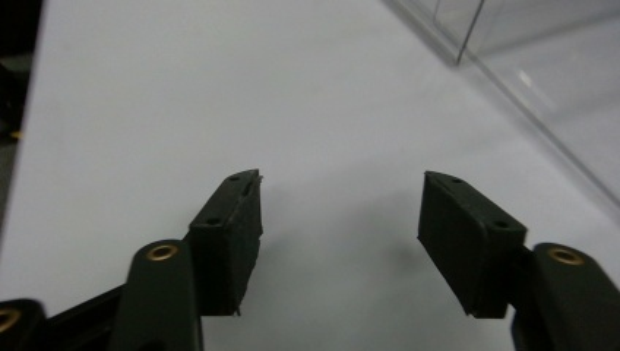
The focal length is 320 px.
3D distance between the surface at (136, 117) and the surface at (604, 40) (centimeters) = 26.0
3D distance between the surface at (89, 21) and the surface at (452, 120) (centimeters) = 22.9
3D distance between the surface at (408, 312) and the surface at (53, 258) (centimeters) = 13.0
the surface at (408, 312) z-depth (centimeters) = 10.5
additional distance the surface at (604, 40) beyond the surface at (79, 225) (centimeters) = 5.7
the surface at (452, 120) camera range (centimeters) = 15.0
